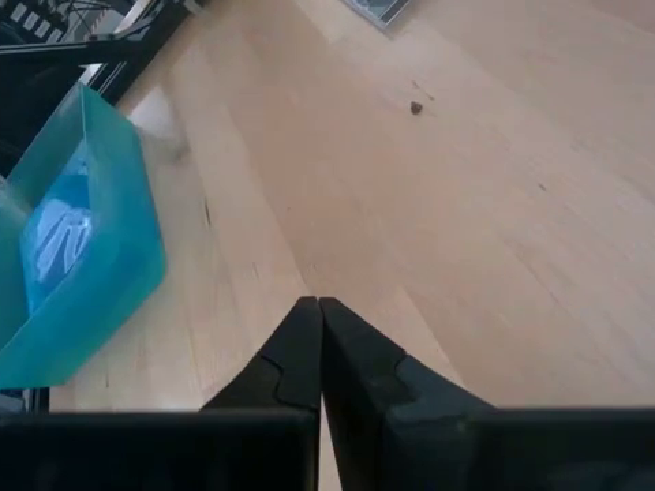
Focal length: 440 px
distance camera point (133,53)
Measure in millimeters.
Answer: approx. 493 mm
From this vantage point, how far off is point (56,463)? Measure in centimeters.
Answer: approx. 3.2 cm
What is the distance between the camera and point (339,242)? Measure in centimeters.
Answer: approx. 24.5 cm
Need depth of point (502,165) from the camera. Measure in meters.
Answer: approx. 0.206 m
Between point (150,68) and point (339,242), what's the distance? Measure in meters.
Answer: approx. 0.393 m
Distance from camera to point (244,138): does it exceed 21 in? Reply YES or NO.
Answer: NO
